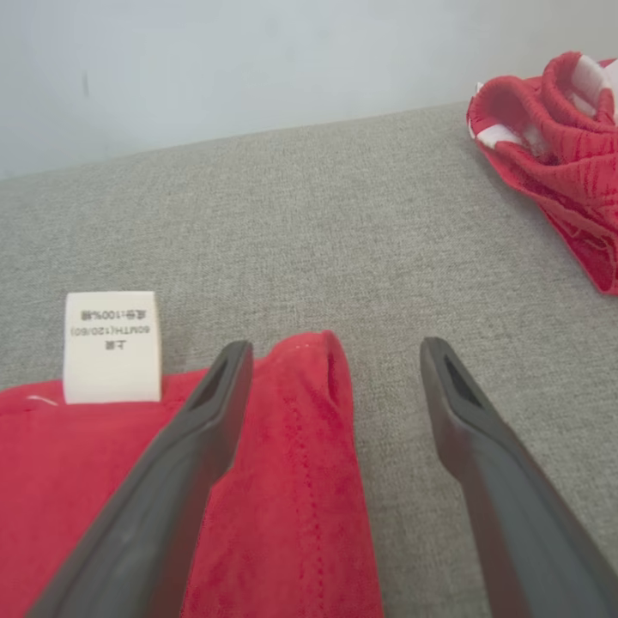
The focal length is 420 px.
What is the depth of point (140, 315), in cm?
12.6
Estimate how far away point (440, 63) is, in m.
0.396
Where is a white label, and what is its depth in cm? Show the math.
Pixel: (112, 327)
Endpoints: (112, 292), (112, 402)
Apparent size = 402 - 292 = 110 px
True size ≈ 3.3 cm
Distance = focal length × true size / apparent size = 420 × 3.3 / 110 = 12.6 cm
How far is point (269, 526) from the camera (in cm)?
10.4
